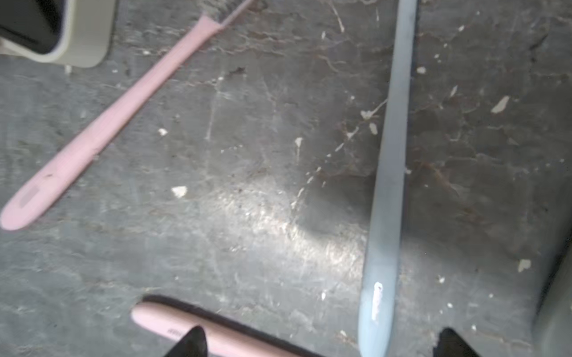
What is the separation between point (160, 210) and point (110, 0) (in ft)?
0.297

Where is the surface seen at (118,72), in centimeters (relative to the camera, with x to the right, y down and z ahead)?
(-7.6, -4.6, 14.9)

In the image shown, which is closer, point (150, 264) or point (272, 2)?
point (272, 2)

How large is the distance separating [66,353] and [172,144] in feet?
0.507

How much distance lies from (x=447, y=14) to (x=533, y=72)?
0.120 ft

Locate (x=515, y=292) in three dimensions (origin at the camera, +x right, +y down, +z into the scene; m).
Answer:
(0.096, 0.045, 0.114)

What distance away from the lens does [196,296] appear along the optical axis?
0.167 metres

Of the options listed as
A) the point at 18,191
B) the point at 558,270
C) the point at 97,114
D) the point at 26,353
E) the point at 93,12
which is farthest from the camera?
the point at 26,353

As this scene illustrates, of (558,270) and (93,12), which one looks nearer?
(558,270)

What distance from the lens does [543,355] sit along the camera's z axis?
11.6cm

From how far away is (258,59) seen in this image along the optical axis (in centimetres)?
12.6

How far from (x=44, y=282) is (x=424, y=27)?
0.241 meters

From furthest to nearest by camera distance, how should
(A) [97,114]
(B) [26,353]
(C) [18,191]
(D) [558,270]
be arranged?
(B) [26,353] > (C) [18,191] > (A) [97,114] > (D) [558,270]

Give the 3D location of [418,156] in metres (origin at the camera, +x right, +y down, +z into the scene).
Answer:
(0.054, -0.008, 0.114)

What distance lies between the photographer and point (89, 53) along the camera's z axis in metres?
0.143

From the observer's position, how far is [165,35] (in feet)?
0.451

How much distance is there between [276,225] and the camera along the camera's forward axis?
0.466 ft

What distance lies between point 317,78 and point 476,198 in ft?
0.259

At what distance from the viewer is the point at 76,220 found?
18.0 centimetres

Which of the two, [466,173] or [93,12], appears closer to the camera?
[466,173]

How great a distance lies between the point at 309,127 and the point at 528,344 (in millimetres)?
128

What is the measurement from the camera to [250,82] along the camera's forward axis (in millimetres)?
130

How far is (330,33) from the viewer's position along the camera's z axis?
4.51 inches
